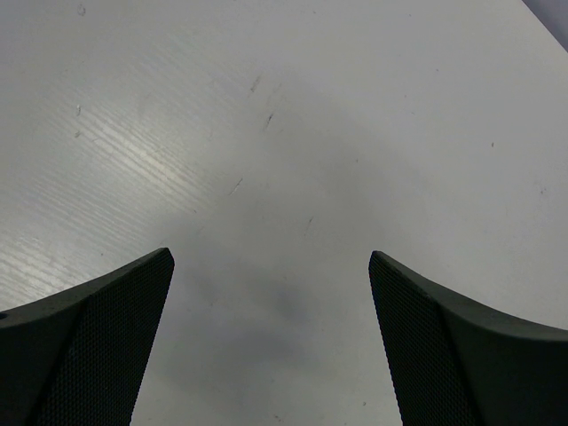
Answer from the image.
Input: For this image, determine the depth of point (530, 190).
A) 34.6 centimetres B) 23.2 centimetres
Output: A
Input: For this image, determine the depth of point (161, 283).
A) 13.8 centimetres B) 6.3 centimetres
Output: A
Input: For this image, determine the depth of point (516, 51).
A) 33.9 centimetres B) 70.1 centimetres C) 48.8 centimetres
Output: A
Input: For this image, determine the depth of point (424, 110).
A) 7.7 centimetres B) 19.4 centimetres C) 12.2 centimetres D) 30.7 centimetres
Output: D
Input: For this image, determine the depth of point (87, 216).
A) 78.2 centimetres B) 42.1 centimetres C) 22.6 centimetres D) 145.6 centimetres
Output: C
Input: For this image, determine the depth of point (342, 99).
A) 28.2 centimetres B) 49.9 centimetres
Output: A
